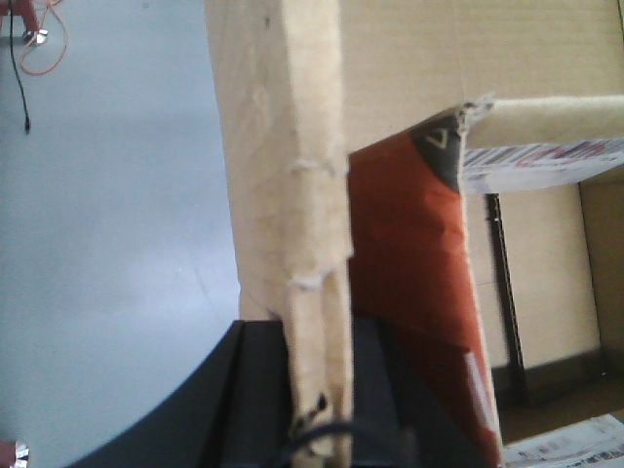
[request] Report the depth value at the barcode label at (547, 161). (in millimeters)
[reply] 212 mm
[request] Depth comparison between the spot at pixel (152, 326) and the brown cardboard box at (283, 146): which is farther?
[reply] The spot at pixel (152, 326)
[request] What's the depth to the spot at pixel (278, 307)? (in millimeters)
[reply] 103 mm
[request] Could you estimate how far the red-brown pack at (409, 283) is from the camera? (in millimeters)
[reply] 135 mm
